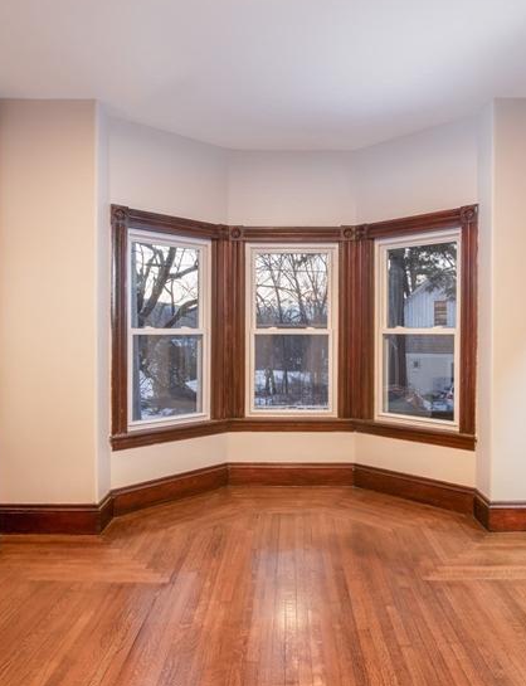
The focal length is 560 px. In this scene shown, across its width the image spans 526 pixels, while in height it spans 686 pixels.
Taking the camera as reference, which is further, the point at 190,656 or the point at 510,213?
the point at 510,213

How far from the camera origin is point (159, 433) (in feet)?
14.2

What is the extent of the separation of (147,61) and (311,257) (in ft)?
7.08

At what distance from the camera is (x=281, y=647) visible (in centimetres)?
232

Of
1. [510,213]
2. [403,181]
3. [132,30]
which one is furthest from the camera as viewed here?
[403,181]

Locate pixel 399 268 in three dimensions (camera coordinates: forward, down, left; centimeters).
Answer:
(463, -61, -114)

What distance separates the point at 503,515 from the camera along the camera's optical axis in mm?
3699

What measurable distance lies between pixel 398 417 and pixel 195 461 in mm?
1721

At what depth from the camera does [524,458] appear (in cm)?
371

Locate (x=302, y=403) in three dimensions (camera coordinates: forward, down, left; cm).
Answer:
(491, 54, -35)

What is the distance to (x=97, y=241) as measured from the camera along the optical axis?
3.80 m

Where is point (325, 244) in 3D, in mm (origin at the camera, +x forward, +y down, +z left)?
(4841, -841, -541)

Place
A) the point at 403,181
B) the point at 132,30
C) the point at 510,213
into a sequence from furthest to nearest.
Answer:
1. the point at 403,181
2. the point at 510,213
3. the point at 132,30

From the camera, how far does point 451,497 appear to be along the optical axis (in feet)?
13.5

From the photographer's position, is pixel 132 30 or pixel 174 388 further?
pixel 174 388

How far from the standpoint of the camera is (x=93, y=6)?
9.04 ft

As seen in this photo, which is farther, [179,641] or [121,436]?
[121,436]

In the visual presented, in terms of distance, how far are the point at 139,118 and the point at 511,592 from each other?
3857 millimetres

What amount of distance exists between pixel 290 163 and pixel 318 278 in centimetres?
100

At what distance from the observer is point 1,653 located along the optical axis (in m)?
2.31

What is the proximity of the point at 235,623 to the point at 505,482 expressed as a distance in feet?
7.11

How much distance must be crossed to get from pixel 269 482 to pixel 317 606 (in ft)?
7.00

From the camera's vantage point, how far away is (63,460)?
3.77 metres
